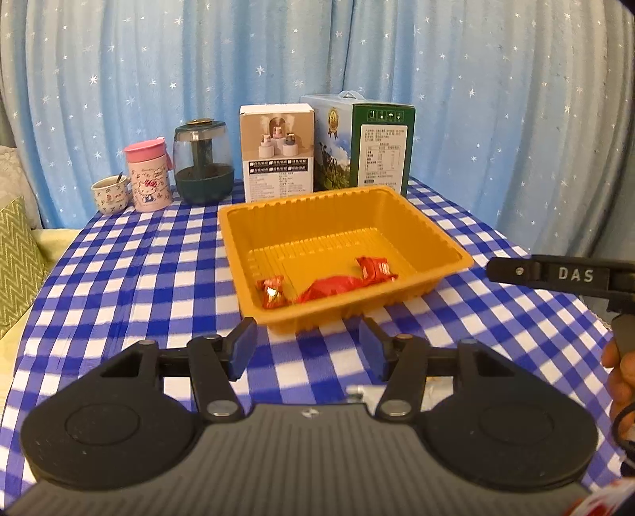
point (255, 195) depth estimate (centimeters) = 55.4
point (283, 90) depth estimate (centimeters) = 65.3
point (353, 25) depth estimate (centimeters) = 61.4
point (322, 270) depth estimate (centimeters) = 39.5
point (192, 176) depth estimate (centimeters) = 53.7
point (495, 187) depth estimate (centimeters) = 88.9
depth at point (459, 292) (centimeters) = 36.2
